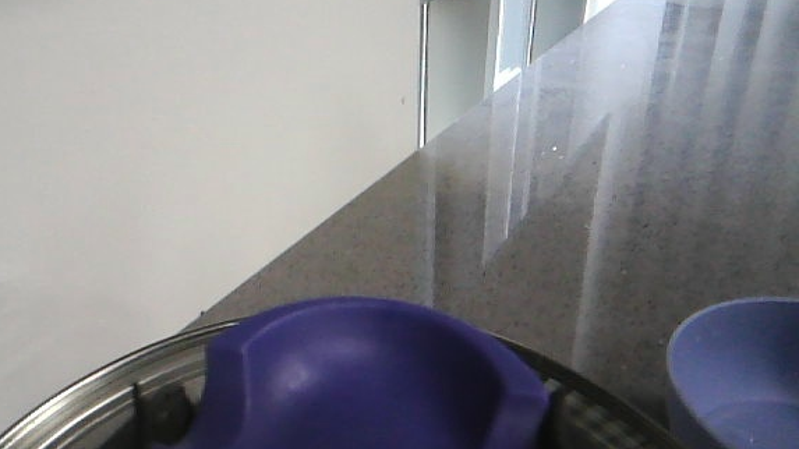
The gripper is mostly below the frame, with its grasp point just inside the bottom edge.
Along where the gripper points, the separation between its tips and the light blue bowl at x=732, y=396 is 0.22 m.
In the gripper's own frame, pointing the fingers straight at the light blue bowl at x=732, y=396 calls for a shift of 0.21 m to the right and 0.14 m down.
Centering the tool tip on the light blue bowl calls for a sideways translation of 0.21 m to the right.
